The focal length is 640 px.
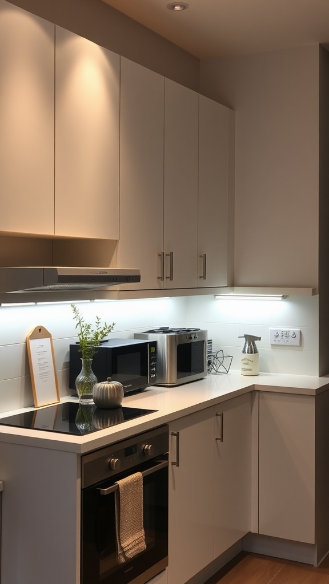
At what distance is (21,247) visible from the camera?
260 centimetres

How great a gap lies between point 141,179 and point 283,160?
111 cm

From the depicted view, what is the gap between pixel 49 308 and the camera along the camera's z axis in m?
2.84

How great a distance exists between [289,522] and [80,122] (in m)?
2.24

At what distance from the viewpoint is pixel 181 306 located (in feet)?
12.8

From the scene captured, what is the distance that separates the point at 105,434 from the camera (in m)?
2.21

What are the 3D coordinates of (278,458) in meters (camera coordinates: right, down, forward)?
(0.59, 0.87, 3.31)

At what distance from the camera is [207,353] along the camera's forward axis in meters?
3.66

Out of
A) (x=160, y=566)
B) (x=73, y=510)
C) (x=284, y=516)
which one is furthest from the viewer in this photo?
(x=284, y=516)

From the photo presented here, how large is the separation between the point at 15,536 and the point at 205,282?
1.70 metres

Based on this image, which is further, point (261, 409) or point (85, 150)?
point (261, 409)

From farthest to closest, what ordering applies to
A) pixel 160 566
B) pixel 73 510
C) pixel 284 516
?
pixel 284 516, pixel 160 566, pixel 73 510

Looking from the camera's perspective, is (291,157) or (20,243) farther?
(291,157)

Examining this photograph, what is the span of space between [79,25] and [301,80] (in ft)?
4.43

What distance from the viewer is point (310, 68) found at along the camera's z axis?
11.7ft

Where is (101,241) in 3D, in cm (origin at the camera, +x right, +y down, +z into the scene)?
(-27, -22, 277)

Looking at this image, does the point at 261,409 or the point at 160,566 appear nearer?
the point at 160,566

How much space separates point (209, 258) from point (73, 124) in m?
1.27

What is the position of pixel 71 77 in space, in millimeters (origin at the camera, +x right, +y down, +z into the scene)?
(-363, -836, 2479)

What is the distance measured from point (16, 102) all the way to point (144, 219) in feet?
2.91

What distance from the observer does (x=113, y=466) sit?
2246 mm

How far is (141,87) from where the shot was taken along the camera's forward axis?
2893 mm

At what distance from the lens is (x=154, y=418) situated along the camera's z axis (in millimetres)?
2482
